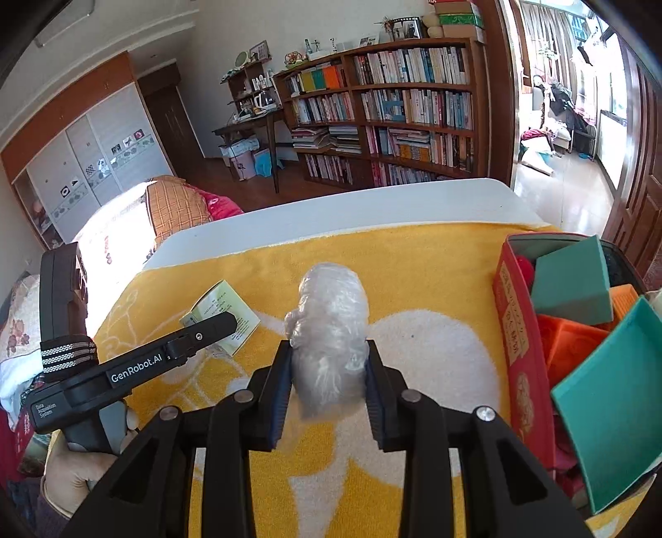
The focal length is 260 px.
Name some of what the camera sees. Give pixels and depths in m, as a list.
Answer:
- plastic wad (331, 327): 0.110 m
- plaid pillow (175, 209): 1.075 m
- red container (521, 352): 0.138 m
- bed (123, 224): 0.990 m
- crowded bookshelf (384, 112): 1.292 m

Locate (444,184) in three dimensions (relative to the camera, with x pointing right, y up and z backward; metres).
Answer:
(0.225, 0.184, -0.416)

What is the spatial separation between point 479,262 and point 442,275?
2.00 inches

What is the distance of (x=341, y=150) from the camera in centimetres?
174.3

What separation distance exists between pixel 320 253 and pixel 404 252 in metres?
0.108

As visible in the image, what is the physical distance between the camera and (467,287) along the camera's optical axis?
231 millimetres

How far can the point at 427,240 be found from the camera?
0.296 metres

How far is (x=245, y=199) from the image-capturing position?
91.97 inches

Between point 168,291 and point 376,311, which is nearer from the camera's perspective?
point 376,311

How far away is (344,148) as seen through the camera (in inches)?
67.62

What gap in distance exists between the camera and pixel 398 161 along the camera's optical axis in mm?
1454

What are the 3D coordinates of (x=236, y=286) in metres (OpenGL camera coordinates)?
(-0.119, -0.005, -0.326)

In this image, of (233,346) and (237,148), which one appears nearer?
(233,346)

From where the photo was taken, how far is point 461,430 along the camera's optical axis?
6.2 centimetres

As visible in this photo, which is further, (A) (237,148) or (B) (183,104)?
(B) (183,104)

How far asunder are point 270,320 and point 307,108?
2.062 metres

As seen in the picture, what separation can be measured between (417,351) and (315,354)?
0.127 m

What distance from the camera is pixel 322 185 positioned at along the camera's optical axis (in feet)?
7.019
